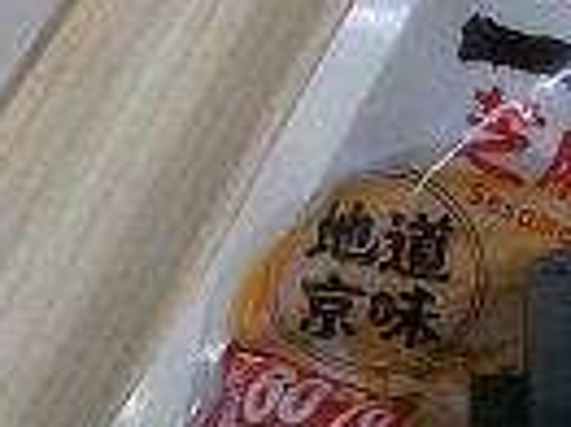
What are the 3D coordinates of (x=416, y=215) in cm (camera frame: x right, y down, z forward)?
(1.3, 0.0, 9.3)

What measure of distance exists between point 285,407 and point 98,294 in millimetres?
37

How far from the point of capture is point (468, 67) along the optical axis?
98mm

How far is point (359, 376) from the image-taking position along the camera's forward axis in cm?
9.0

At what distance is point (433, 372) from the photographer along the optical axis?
8.9 cm

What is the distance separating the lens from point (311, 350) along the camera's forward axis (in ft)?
0.30

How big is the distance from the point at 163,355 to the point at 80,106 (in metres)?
0.04

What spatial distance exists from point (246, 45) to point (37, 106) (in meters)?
0.03

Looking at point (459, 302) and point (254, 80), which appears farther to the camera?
point (254, 80)

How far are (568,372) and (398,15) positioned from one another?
5.8cm

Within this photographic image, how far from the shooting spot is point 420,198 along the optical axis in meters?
0.09

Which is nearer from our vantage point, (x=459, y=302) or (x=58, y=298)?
(x=459, y=302)

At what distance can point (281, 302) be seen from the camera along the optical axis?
0.314 ft

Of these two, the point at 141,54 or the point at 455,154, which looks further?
the point at 141,54

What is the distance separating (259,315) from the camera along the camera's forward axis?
0.10 metres

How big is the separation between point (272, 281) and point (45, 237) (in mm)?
37

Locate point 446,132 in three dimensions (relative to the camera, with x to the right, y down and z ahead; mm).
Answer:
(16, -8, 95)

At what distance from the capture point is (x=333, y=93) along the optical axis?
0.404ft

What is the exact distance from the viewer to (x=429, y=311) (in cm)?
9.0

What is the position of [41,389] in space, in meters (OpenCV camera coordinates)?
(-0.027, 0.020, 0.116)

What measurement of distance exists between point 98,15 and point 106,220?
0.03 m
